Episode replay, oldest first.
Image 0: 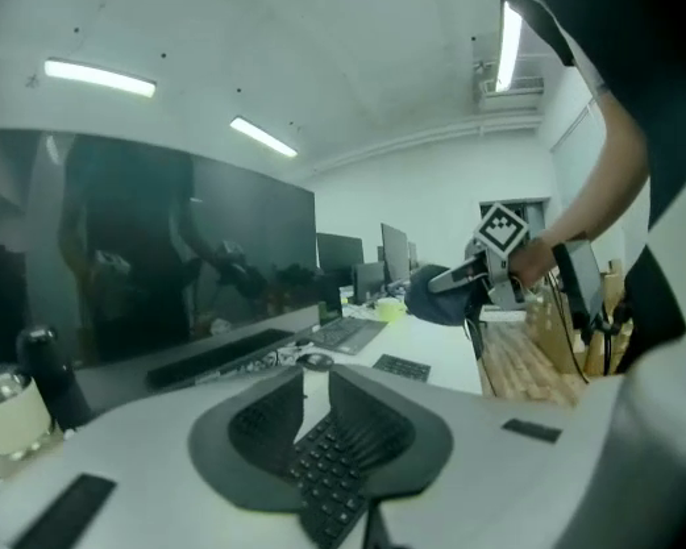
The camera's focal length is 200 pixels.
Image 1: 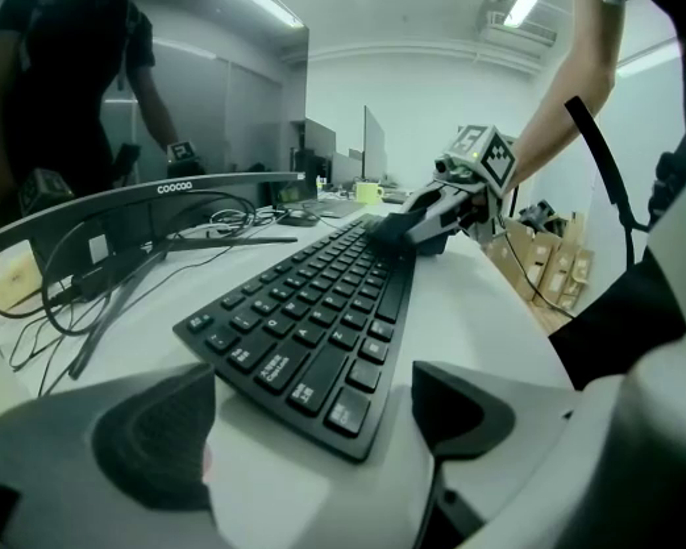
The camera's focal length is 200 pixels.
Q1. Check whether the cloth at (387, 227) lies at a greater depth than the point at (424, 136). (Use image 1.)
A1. no

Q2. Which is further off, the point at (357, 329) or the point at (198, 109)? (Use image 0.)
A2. The point at (198, 109) lies farther out.

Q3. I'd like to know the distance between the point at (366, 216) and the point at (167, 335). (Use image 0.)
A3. I'd say 299.5 cm.

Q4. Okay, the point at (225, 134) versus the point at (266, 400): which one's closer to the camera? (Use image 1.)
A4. The point at (266, 400) is closer.

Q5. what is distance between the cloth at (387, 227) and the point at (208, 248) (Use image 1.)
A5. It's about 25.8 cm.

